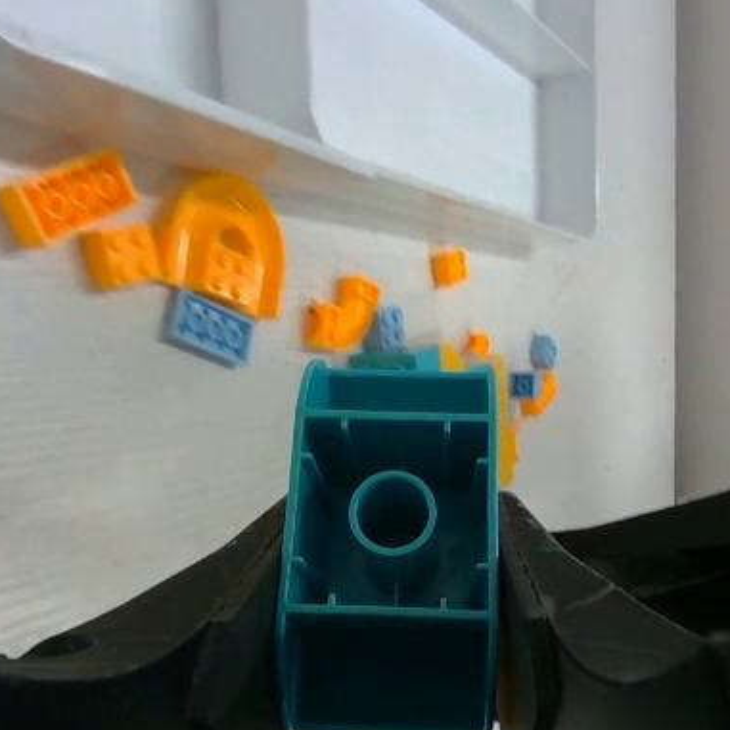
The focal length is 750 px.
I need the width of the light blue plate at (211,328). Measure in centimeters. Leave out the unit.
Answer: 1.8
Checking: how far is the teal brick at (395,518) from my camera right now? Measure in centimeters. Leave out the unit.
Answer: 13.5
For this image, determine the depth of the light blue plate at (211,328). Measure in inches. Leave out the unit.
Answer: 9.4
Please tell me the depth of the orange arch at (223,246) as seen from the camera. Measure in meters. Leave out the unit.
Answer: 0.239
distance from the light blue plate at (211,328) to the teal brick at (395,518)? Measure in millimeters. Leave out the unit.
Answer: 132
